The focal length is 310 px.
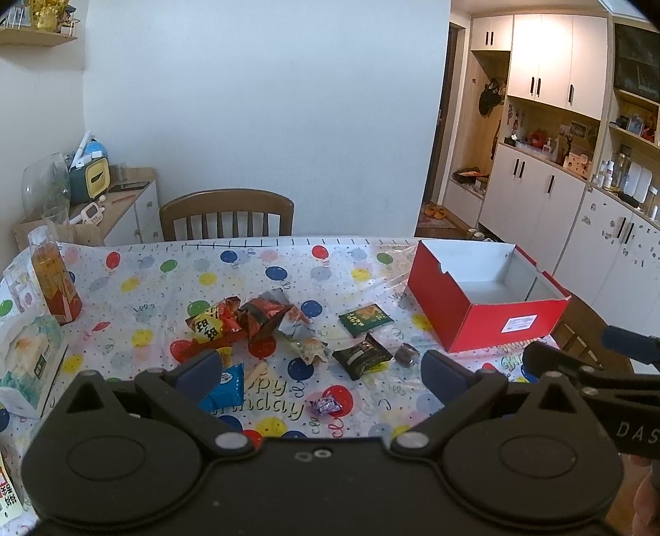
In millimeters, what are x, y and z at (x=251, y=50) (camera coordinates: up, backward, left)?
(916, -940, 291)

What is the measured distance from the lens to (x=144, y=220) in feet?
3.305

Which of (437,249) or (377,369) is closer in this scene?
(377,369)

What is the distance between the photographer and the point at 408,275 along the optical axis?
2.195ft

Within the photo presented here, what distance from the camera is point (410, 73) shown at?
1108mm

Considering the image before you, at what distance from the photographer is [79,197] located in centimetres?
77.9

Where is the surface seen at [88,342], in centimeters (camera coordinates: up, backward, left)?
(-10.1, -39.5, 39.5)

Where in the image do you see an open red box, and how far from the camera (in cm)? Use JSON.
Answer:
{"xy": [505, 324], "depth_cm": 45.7}

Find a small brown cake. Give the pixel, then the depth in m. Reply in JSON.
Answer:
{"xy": [406, 355], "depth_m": 0.443}

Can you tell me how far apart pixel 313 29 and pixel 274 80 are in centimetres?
28.1

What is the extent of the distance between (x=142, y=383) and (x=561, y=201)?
94.31 inches

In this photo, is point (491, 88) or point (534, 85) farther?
point (491, 88)

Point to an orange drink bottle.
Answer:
(54, 280)

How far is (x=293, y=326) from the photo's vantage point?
1.500 feet

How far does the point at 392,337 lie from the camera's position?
501mm

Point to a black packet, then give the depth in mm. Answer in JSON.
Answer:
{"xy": [362, 356], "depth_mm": 432}

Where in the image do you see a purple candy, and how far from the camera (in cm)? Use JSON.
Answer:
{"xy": [326, 406], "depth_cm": 37.3}

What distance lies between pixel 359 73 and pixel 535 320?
3.798 feet

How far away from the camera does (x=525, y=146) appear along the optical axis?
6.477 ft

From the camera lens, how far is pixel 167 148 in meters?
1.085

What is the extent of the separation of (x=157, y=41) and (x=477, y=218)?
2804 millimetres

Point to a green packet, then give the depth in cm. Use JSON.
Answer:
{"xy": [365, 320], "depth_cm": 51.8}

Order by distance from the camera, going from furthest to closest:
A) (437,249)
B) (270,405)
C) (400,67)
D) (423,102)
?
(423,102), (400,67), (437,249), (270,405)
